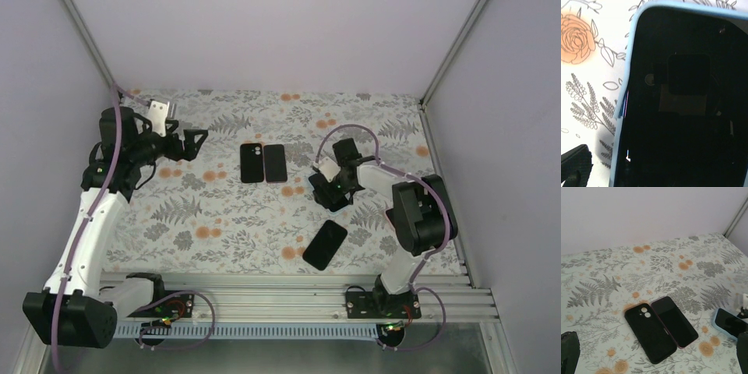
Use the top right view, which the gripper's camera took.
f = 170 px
* **the phone at (693, 116) in-plane fingertip correction:** 10 millimetres to the right and 19 millimetres up.
